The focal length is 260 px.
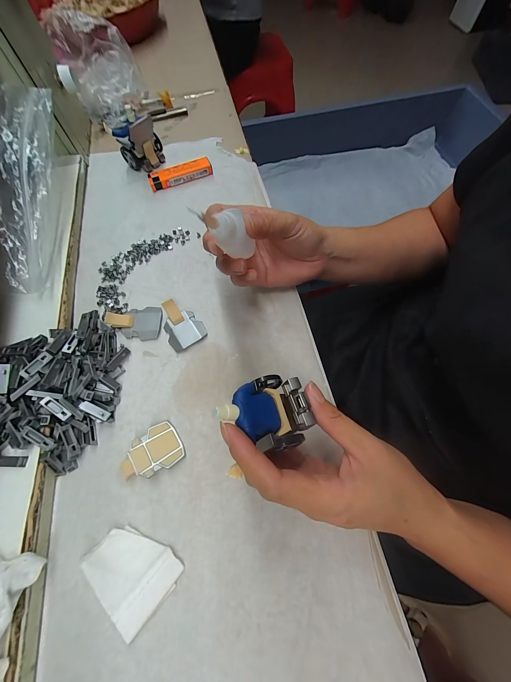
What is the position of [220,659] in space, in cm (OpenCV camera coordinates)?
(-2.2, 19.7, 16.1)

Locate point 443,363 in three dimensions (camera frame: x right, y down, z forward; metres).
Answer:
(0.177, 0.021, 0.246)

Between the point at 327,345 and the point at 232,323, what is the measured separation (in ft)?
0.49

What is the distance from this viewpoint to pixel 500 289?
18.5 centimetres

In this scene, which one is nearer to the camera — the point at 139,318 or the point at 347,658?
the point at 347,658

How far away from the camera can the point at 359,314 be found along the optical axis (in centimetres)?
35.0

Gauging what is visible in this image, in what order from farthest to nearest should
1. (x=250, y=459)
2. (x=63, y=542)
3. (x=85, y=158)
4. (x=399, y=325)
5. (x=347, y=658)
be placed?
(x=85, y=158), (x=399, y=325), (x=63, y=542), (x=347, y=658), (x=250, y=459)

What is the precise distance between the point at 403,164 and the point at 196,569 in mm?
933

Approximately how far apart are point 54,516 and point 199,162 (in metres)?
0.38

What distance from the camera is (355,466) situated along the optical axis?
6.08 inches

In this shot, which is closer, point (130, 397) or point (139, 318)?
point (130, 397)

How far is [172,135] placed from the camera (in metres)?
0.37

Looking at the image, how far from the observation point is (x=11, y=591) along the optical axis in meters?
0.16

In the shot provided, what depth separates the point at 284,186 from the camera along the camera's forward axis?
0.68 metres

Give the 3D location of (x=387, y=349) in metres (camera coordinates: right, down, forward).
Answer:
(0.158, 0.011, 0.312)

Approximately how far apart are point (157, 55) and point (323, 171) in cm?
42.6

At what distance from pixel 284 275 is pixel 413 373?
17.2 cm

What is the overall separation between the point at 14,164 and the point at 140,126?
134mm

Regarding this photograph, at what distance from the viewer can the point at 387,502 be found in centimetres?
14.5

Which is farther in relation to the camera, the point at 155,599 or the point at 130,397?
the point at 130,397

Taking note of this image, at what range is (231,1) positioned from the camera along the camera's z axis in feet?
2.16

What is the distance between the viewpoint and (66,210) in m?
0.29

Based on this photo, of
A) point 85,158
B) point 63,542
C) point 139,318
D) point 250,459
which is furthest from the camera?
point 85,158
